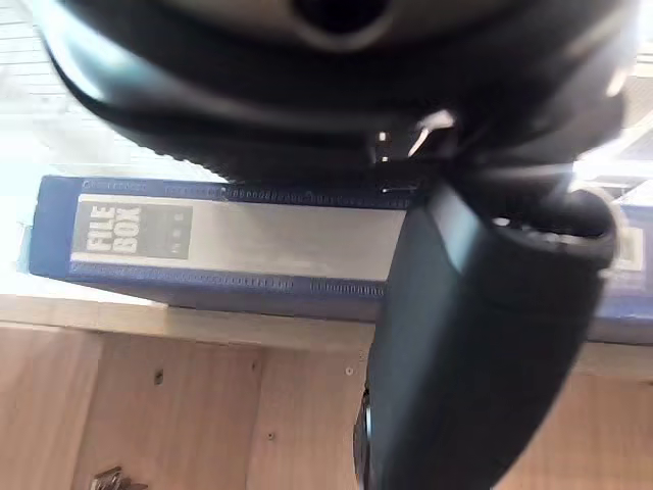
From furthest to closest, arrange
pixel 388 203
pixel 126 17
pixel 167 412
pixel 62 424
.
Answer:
pixel 167 412
pixel 62 424
pixel 388 203
pixel 126 17

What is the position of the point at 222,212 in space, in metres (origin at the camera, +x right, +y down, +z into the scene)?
(-0.040, -0.017, 0.104)

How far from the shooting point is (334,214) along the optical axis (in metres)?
0.102

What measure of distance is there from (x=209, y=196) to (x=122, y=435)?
175mm

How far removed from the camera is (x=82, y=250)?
103mm

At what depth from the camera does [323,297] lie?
101mm

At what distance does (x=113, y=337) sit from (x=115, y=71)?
18.6 cm

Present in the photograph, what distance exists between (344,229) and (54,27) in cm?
7.7

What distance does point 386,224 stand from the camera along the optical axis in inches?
3.97

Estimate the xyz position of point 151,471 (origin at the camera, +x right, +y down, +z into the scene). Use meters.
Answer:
(-0.132, 0.147, 0.213)

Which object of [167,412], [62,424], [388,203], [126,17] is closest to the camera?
[126,17]

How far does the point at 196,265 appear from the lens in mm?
101

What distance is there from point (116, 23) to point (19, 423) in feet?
0.603

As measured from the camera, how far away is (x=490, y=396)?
0.039m

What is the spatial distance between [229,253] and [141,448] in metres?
0.188

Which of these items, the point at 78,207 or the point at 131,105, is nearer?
the point at 131,105

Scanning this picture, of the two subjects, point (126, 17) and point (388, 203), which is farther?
point (388, 203)

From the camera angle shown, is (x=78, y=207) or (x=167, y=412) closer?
(x=78, y=207)

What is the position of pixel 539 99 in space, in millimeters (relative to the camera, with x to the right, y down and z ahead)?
(26, -21, 40)

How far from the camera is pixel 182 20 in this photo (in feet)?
0.110

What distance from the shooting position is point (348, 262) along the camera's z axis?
0.098m

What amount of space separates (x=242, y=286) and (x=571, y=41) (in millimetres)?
93

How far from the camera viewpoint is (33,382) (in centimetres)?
13.9
